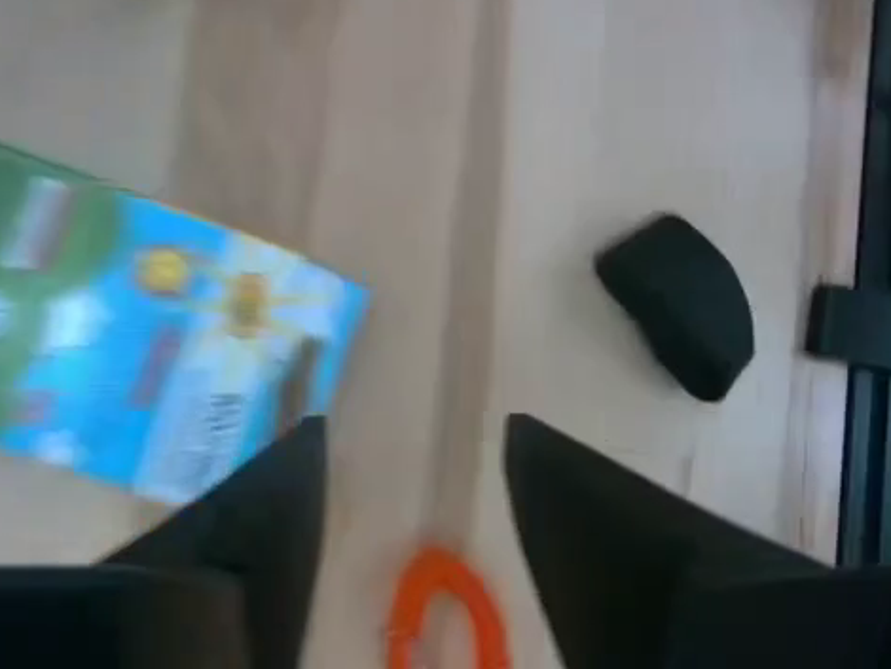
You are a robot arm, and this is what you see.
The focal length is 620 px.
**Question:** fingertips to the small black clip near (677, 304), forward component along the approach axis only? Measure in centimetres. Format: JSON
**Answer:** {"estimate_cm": 7.7}

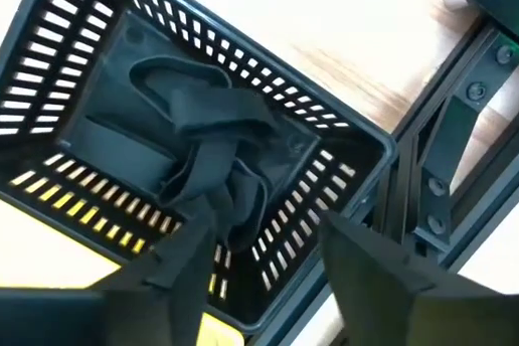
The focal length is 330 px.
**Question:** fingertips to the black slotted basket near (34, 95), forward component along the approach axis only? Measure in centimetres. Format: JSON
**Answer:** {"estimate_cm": 5.6}

